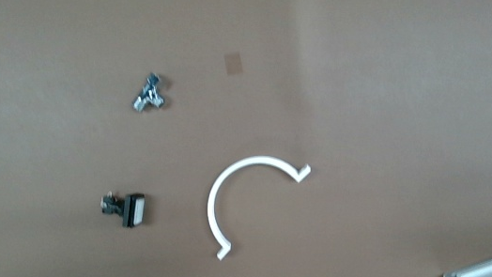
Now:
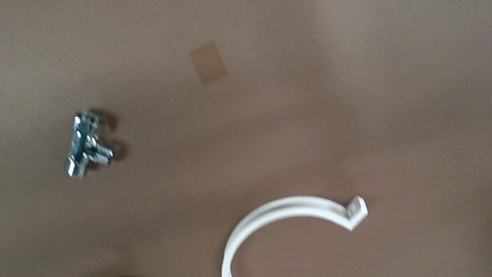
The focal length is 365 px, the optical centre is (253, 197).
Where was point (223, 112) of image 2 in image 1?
[235, 93]
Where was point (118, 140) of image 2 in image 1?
[168, 96]
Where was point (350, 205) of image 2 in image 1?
[301, 169]
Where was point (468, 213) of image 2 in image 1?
[375, 193]
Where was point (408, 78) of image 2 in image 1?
[344, 96]
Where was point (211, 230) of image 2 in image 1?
[209, 169]
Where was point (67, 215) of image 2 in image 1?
[119, 137]
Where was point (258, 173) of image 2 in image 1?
[247, 135]
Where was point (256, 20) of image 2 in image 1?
[264, 46]
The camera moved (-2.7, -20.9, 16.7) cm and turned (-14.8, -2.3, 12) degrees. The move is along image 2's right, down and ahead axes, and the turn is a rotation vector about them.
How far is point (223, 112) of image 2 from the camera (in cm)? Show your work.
Same point in image 1: (235, 93)
Lens distortion: small
Corrected for the turn = (235, 93) rotated by (14.8, 2.3, -12) degrees = (214, -13)
Parallax in y = -13 - 112 = -125 px
Pixels from centre = -13 - 197 = -210 px
Depth = (focal length × move down - pixels from centre × move ahead) / parallax = (365 × (-20.9) - (-210) × 16.7) / (-125) = (-7628.5 - (-3507)) / (-125) = -4121.5 / (-125) = 33.0 cm
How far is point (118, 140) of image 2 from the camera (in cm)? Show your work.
Same point in image 1: (168, 96)
Lens distortion: small
Corrected for the turn = (168, 96) rotated by (14.8, 2.3, -12) degrees = (144, 8)
Parallax in y = 8 - 140 = -132 px
Pixels from centre = 8 - 197 = -189 px
Depth = (focal length × move down - pixels from centre × move ahead) / parallax = (365 × (-20.9) - (-189) × 16.7) / (-132) = (-7628.5 - (-3156.3)) / (-132) = -4472.2 / (-132) = 33.9 cm
